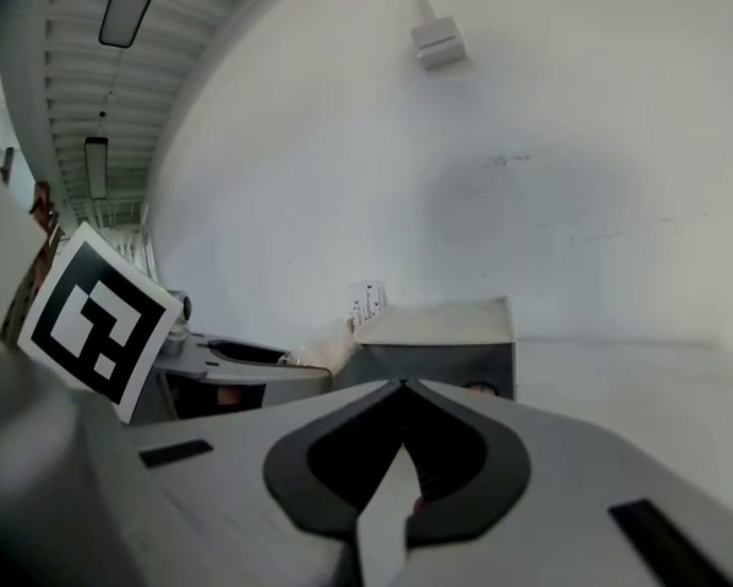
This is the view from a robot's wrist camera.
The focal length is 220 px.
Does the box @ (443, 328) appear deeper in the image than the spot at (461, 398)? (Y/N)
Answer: Y
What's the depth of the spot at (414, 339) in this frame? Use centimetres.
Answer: Looks like 30.2 centimetres.
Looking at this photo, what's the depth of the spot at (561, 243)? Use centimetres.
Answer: The camera is 25.8 centimetres from the spot at (561, 243).
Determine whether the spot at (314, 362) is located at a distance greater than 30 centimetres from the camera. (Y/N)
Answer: N
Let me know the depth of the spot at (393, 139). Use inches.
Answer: Somewhere near 14.4 inches.
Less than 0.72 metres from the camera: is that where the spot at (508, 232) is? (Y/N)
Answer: Y
